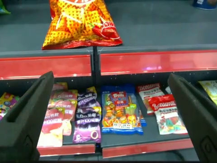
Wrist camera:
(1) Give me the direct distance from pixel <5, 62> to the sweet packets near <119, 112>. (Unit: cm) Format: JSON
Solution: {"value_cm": 43.8}
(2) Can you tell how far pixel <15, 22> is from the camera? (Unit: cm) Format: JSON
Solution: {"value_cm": 34.8}
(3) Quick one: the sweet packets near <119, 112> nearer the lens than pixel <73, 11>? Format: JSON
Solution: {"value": false}
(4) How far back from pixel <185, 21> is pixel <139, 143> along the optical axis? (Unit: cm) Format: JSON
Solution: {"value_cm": 16.5}
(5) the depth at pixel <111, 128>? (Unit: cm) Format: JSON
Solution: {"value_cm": 54.6}
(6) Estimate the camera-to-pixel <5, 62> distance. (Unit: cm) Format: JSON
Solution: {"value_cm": 25.0}
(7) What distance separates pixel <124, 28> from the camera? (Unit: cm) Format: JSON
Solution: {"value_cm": 33.7}
